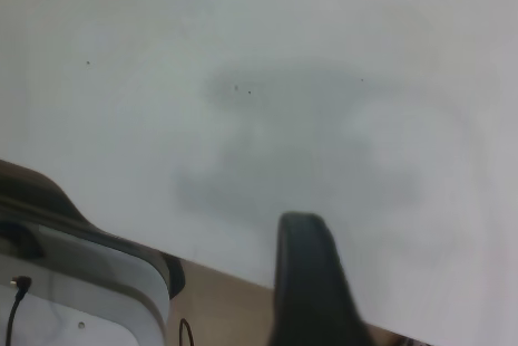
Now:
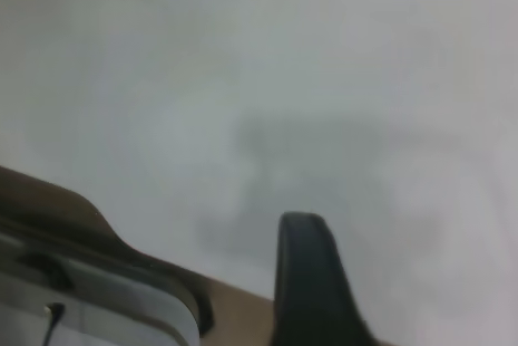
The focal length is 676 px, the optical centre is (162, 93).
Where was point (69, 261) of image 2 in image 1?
[37, 229]
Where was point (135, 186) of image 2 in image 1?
[101, 166]
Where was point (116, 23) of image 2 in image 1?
out of view
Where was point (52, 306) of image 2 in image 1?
[18, 279]
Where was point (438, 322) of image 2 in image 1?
[403, 298]
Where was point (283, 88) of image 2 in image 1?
[253, 66]
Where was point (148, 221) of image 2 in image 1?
[115, 201]
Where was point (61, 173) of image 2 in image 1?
[25, 153]
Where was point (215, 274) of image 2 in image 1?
[183, 253]
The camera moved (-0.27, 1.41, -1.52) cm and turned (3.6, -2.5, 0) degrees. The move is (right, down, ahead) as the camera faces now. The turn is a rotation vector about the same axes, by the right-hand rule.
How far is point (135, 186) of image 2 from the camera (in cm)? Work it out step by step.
In image 1: (101, 166)
Lens distortion: small
Without the rotation = (101, 166) rotated by (-3.6, 2.5, 0) degrees = (130, 209)
Disparity in y = 209 - 186 = 23 px
Pixels from centre = 209 - 93 = 116 px
Depth = (focal length · move down - pixels from centre · move ahead) / disparity = (676 · 1.41 - 116 · (-1.52)) / 23 = (953.16 - (-176.32)) / 23 = 1129.48 / 23 = 49.1 cm
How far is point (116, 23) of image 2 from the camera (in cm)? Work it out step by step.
In image 1: out of view, so can't triangulate
Depth by eye ≈ 50.3 cm
